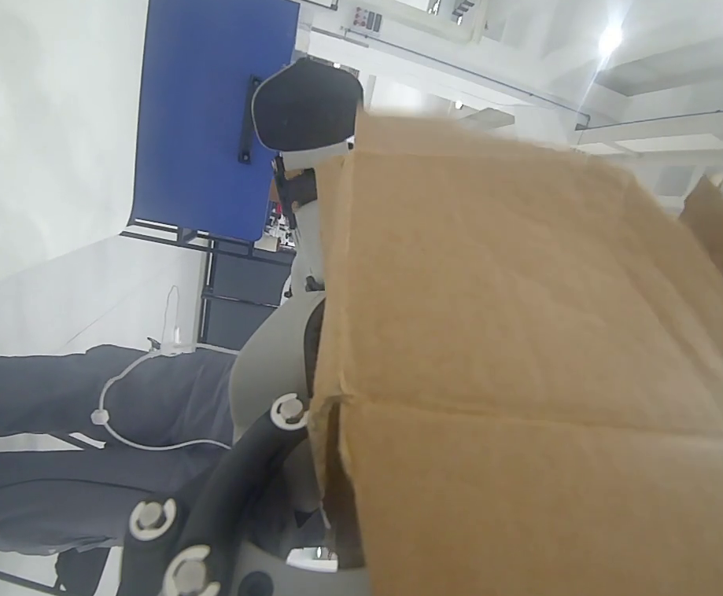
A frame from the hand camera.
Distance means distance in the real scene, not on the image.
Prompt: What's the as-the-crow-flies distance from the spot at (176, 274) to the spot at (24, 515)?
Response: 316.4 centimetres

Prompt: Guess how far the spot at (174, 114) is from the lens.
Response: 62.5 centimetres

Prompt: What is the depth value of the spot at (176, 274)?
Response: 347.5 centimetres

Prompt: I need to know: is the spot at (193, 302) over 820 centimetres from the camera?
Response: No

